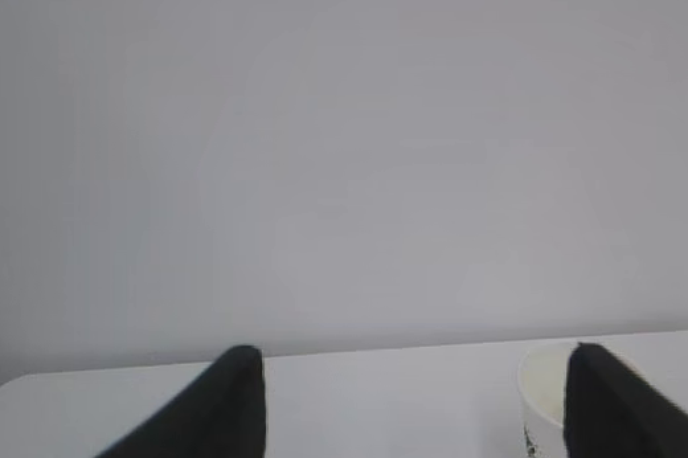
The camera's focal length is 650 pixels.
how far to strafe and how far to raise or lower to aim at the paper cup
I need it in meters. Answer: 0.090 right; 0.217 down
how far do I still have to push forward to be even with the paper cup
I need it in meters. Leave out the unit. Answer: 0.236
